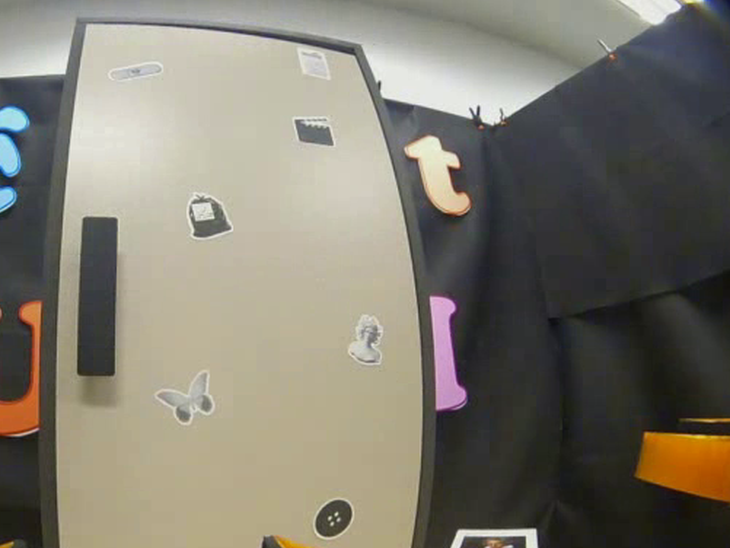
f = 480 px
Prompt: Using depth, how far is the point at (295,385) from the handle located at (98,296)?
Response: The direct distance between the point at (295,385) and the handle located at (98,296) works out to 20 centimetres.

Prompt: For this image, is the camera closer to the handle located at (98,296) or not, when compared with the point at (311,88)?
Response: Yes

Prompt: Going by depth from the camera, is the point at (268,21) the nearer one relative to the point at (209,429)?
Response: No

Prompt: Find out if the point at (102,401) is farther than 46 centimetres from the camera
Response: No

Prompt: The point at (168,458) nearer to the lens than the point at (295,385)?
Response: Yes

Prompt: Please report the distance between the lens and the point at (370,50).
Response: The camera sees the point at (370,50) at a depth of 170 centimetres.

